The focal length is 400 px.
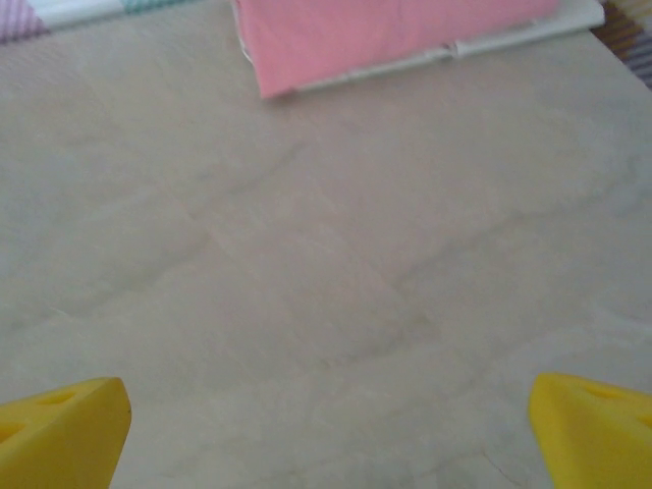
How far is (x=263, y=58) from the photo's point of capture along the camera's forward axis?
11.43 inches

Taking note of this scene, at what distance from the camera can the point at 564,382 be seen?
8.2cm

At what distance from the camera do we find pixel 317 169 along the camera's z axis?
0.267m

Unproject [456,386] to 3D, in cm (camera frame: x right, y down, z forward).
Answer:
(6.3, 6.5, 18.5)

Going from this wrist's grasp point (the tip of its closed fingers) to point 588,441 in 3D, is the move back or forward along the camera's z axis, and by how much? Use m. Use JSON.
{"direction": "back", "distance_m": 0.019}

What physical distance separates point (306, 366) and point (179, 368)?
0.217ft

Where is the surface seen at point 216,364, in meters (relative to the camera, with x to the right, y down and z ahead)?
(-0.054, 0.061, 0.205)

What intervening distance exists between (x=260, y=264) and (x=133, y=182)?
0.401 feet

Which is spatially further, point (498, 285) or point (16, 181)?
point (16, 181)

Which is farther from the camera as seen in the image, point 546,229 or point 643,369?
point 546,229

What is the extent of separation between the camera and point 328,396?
0.190m

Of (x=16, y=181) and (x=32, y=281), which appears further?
(x=16, y=181)

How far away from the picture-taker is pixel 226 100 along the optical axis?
0.318 metres

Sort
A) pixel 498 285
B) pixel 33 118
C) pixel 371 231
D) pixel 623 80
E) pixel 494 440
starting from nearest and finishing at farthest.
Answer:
pixel 494 440
pixel 498 285
pixel 371 231
pixel 623 80
pixel 33 118

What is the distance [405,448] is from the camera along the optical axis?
0.571ft

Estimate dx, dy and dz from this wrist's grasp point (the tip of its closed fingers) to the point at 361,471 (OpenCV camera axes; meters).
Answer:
(0.016, 0.062, 0.079)

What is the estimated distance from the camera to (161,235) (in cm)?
25.4

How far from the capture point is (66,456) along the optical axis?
0.242ft

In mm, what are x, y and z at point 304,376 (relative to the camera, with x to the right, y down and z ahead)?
(-8, 64, 196)

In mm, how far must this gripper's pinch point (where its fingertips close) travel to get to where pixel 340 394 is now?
103

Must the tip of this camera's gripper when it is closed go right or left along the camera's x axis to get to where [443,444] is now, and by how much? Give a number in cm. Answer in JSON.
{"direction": "right", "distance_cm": 5.2}

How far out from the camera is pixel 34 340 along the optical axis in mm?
225

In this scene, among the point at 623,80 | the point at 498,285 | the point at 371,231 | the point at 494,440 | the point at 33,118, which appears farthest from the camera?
the point at 33,118

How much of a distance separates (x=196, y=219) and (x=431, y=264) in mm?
148

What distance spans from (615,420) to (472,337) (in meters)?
0.131

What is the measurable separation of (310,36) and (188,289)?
0.203 m

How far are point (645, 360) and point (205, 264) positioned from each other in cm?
22.8
